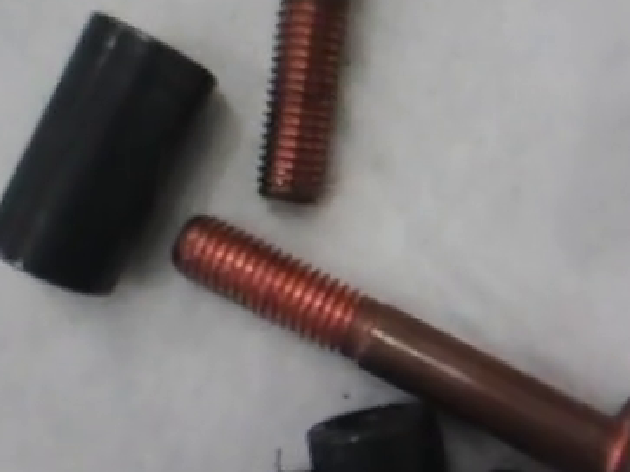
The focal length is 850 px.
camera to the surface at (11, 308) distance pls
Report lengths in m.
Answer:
0.127
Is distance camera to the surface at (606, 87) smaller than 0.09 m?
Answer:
No.
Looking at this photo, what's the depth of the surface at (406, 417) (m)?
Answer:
0.110
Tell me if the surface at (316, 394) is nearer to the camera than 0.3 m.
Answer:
Yes.
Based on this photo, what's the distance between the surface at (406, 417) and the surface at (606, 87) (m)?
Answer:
0.054
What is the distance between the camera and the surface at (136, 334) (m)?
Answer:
0.125
